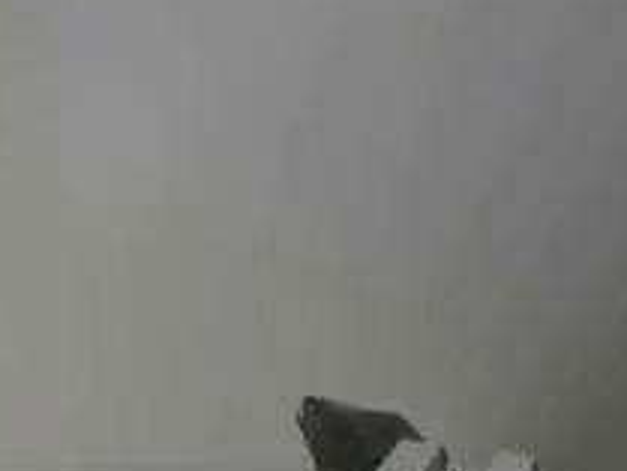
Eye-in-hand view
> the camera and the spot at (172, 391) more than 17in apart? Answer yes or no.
Yes.
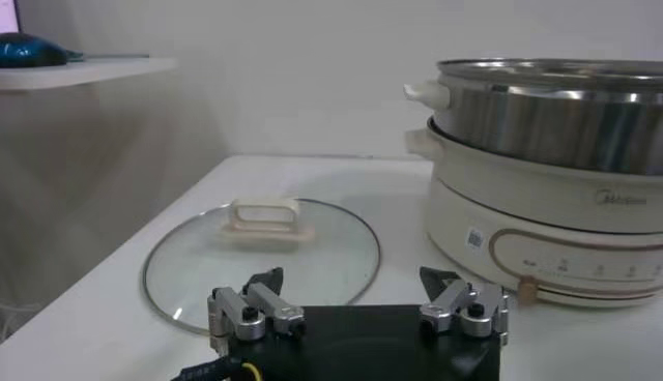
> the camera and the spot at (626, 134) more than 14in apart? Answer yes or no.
No.
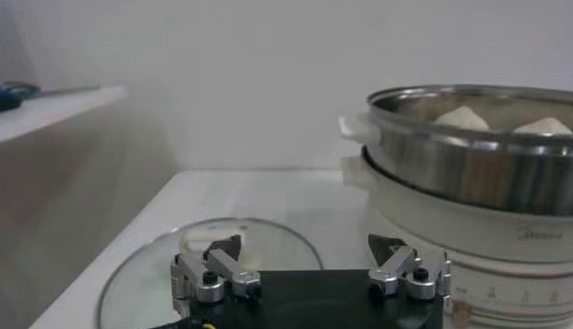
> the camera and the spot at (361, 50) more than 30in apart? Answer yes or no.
No.
